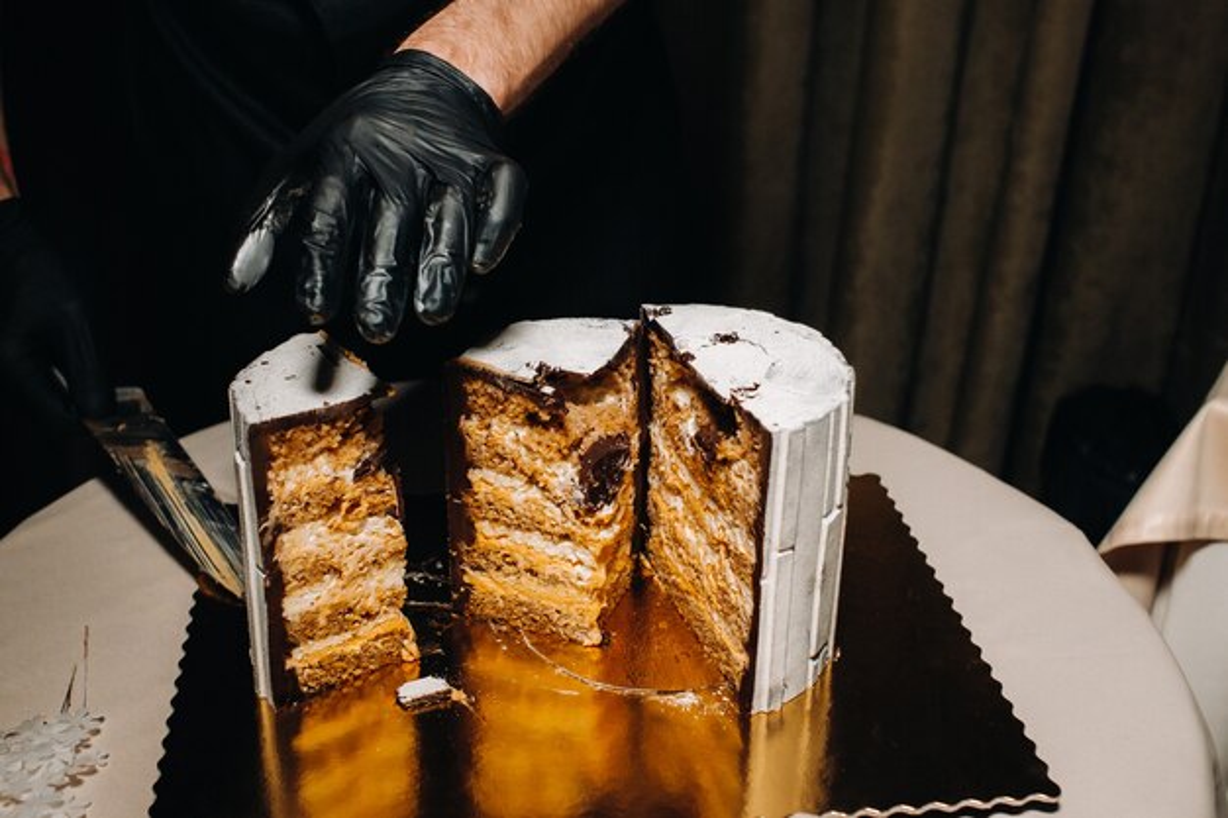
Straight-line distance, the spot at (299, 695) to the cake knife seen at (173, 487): 14.4 cm.
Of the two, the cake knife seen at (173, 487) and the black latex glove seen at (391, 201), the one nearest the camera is the black latex glove.
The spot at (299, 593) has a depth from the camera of 88.8 cm.
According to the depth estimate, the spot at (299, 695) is 88.0 cm from the camera.
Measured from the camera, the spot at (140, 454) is 95.9 cm away.
